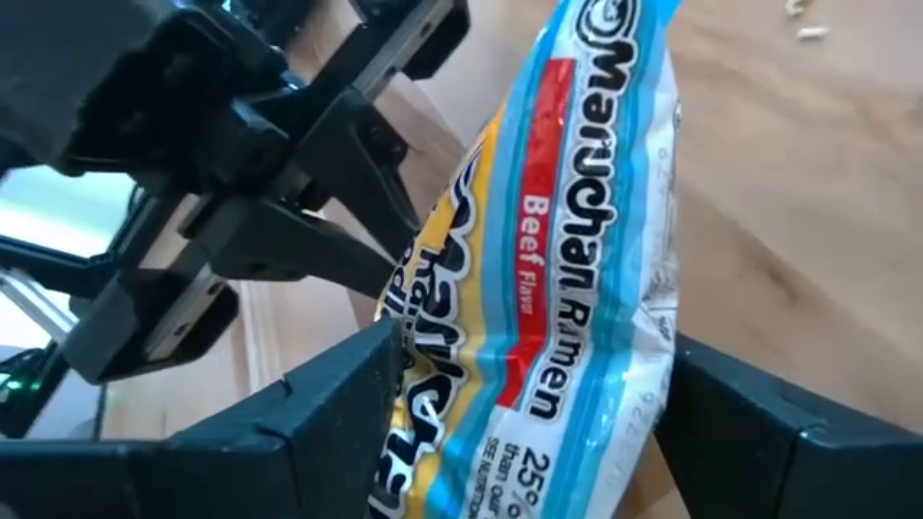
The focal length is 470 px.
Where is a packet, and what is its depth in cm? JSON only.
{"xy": [530, 294], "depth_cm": 9.3}
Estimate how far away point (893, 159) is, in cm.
10.2
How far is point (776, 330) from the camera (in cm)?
10.5
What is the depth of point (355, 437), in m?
0.081
